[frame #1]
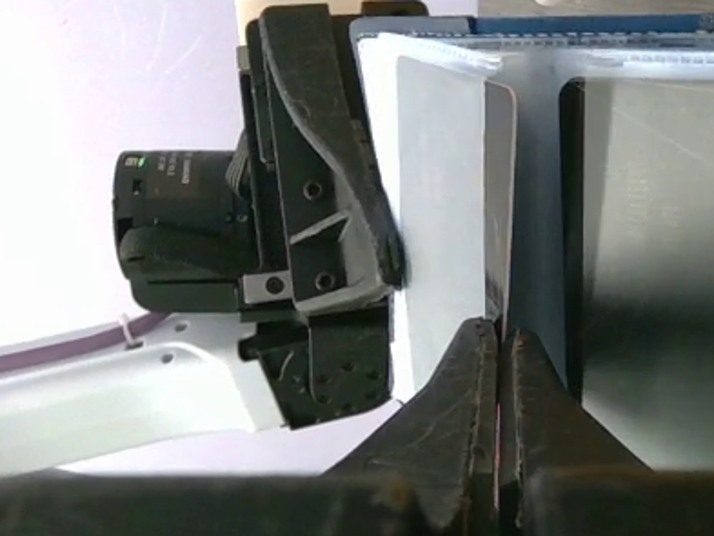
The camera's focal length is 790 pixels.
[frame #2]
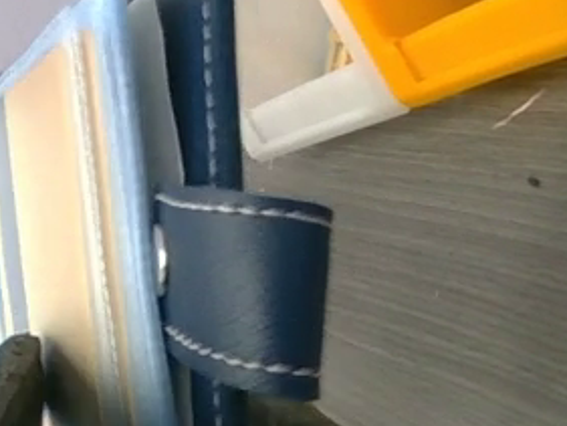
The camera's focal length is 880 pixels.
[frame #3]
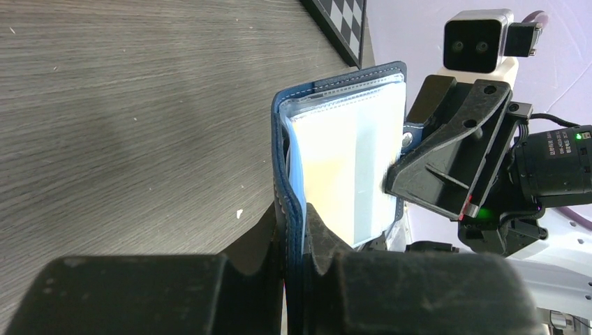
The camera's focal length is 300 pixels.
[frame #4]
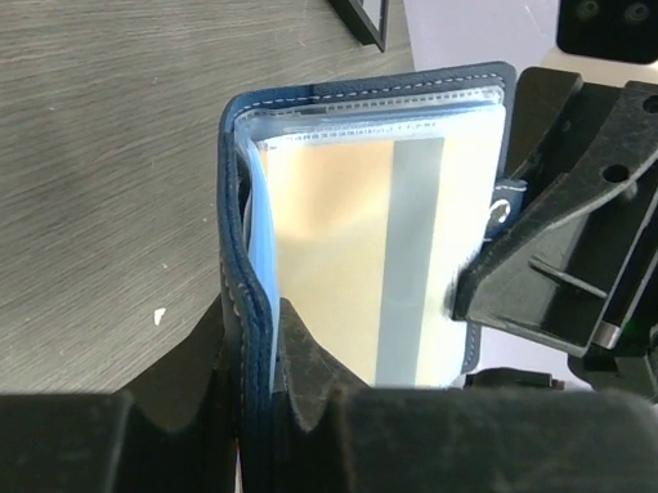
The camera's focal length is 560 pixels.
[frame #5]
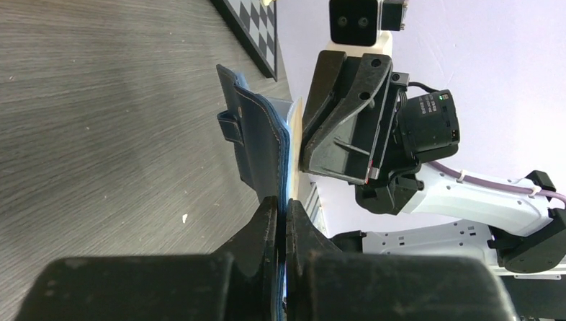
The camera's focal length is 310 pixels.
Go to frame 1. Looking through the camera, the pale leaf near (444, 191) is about 15.9 cm away.
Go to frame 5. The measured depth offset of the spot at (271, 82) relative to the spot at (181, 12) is 27.8 cm.
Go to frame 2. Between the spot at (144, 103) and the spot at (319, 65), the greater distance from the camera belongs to the spot at (319, 65).
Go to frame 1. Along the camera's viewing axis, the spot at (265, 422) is 39.9 cm out.
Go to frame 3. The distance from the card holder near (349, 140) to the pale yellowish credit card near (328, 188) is 2.6 cm.
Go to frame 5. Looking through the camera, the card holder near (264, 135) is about 14.4 cm away.
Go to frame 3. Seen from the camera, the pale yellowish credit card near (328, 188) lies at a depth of 15.3 cm.
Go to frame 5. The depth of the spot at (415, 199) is 37.3 cm.
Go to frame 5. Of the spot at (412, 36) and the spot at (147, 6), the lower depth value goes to the spot at (147, 6).
